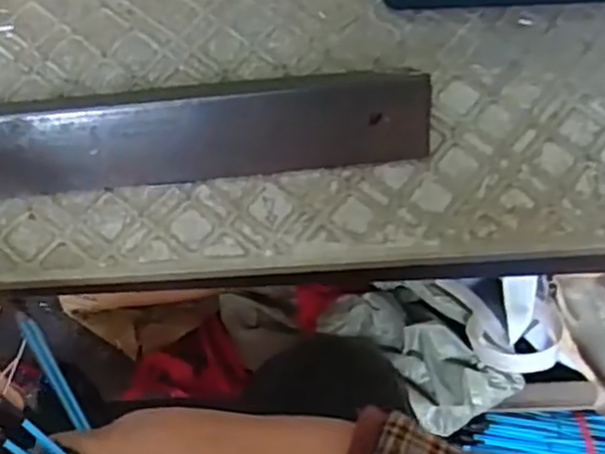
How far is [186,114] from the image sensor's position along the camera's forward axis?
295mm

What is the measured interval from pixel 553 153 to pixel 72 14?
0.768 ft

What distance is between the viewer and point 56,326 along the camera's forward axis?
3.336 ft

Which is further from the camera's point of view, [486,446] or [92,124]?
[486,446]

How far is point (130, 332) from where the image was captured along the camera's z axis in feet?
3.327

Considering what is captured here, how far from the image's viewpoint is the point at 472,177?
0.327 m

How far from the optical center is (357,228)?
31.0cm

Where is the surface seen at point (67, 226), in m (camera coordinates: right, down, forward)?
(-0.104, -0.001, 0.292)

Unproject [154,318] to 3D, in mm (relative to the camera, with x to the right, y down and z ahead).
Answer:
(-228, 139, 1023)

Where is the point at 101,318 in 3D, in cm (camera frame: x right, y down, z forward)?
(-31.1, 14.0, 101.8)

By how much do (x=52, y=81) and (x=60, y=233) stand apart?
7.8 cm

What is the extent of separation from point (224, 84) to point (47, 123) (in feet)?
0.287

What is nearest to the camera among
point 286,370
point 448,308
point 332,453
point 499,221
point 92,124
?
point 332,453

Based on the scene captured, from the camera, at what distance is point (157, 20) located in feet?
1.114

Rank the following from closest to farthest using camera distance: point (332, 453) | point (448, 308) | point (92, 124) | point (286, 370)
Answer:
point (332, 453) < point (92, 124) < point (286, 370) < point (448, 308)

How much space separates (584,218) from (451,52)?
0.319 feet

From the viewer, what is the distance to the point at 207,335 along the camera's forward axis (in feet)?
3.317

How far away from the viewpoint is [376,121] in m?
0.313

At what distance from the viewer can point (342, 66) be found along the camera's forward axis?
0.342m

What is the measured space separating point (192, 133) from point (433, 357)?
0.681 metres

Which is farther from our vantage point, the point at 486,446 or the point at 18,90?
the point at 486,446

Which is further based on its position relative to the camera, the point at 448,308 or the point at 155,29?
the point at 448,308

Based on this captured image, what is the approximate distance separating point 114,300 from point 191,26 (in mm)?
748
